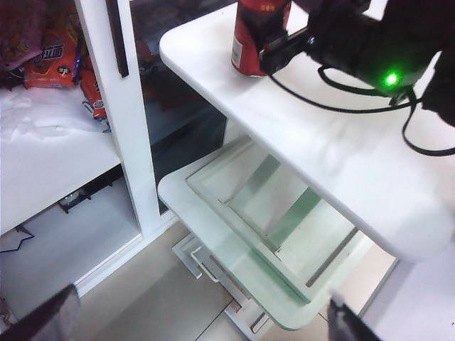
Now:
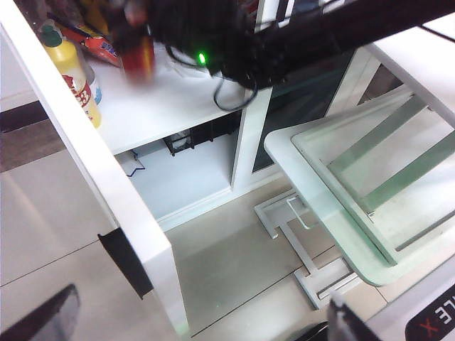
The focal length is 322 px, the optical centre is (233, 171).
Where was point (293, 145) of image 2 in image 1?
[190, 188]
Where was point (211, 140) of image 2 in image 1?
[110, 184]
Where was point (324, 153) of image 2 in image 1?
[222, 191]
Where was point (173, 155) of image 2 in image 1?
[66, 212]
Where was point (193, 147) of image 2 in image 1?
[89, 197]
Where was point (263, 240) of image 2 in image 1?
[187, 283]
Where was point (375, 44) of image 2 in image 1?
[223, 101]
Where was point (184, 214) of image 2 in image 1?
[91, 278]
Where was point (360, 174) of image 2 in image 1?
[262, 207]
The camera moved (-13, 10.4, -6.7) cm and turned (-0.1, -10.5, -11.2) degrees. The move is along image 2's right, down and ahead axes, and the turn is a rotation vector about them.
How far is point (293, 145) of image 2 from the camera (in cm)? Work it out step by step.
Same point in image 1: (190, 188)
Lens distortion: small
Without the rotation = (190, 188) rotated by (0.1, 10.5, 11.2) degrees = (246, 184)
Disparity in x = 246 - 293 = -47 px
Pixels from centre = 246 - 233 = 13 px
Depth = (focal length · move right - pixels from centre · move ahead) / disparity = (322 · (-13) - 13 · (-6.7)) / (-47) = (-4186 - (-87.1)) / (-47) = -4098.9 / (-47) = 87.2 cm
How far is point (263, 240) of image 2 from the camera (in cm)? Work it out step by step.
Same point in image 1: (187, 283)
Lens distortion: small
Without the rotation = (187, 283) rotated by (0.1, 10.5, 11.2) degrees = (226, 275)
Disparity in x = 226 - 263 = -37 px
Pixels from centre = 226 - 233 = -7 px
Depth = (focal length · move right - pixels from centre · move ahead) / disparity = (322 · (-13) - (-7) · (-6.7)) / (-37) = (-4186 - 46.9) / (-37) = -4232.9 / (-37) = 114.4 cm
